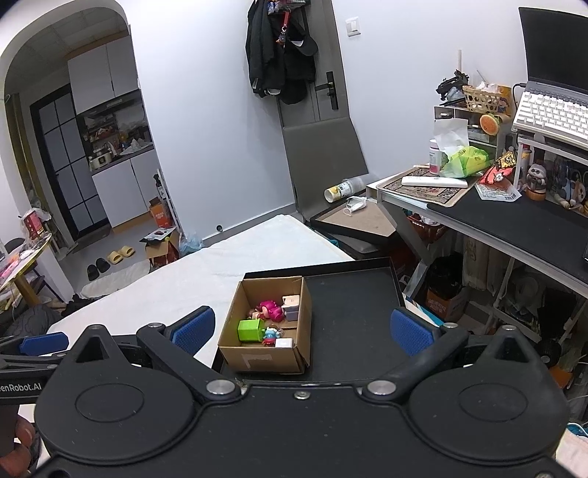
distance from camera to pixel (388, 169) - 1223 mm.
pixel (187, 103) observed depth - 1532 mm.
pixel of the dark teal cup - Not in view.
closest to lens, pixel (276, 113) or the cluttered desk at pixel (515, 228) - The cluttered desk at pixel (515, 228).
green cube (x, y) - (251, 329)
